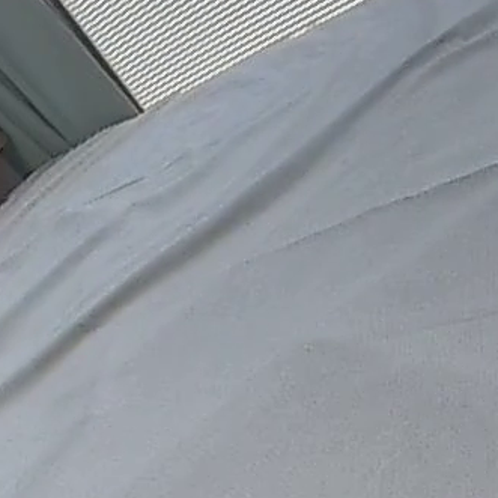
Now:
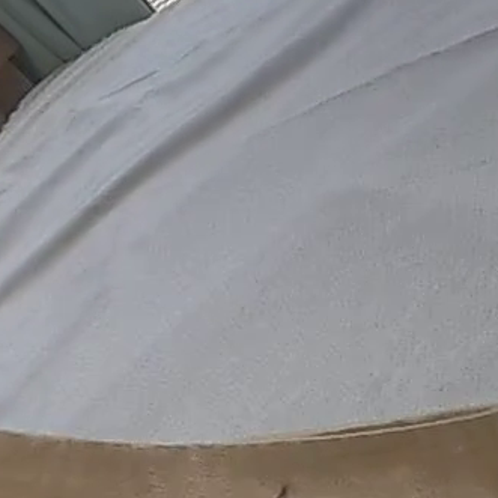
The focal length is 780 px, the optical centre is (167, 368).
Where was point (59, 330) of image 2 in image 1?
[44, 453]
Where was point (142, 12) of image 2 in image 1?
[129, 112]
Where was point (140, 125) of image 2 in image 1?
[125, 238]
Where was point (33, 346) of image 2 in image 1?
[18, 467]
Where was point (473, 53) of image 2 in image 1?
[444, 200]
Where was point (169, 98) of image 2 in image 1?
[154, 212]
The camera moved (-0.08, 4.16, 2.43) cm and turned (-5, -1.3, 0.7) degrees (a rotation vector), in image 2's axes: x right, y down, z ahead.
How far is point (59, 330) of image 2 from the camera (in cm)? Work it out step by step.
In image 1: (44, 453)
Lens distortion: small
With the camera's turn undone = (44, 453) rotated by (5, 1.3, -0.7) degrees = (63, 386)
Disparity in y = 386 - 330 = 56 px
Pixels from centre = 386 - 368 = 18 px
Depth = (focal length * move down - pixels from centre * move ahead) / disparity = (780 * 4.16 - 18 * 2.43) / 56 = (3244.8 - 43.74) / 56 = 3201.06 / 56 = 57.2 cm
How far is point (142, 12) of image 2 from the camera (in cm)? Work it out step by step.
In image 1: (129, 112)
Lens distortion: too large to triangulate
Estimated depth ~ 130.4 cm
